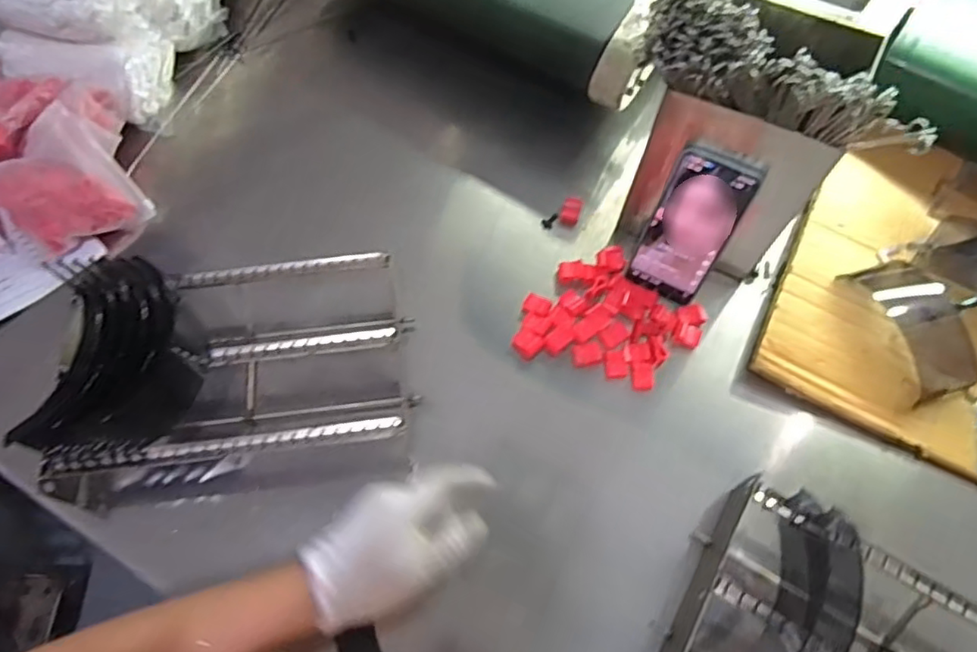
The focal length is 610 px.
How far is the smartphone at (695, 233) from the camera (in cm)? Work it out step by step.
Edges: (735, 154), (661, 296)
True size across the line of sight ~ 15.6 cm
Apparent size = sqrt((735 - 661)**2 + (296 - 154)**2) = 160 px
Depth = focal length * true size / apparent size = 610 * 15.6 / 160 = 59.5 cm
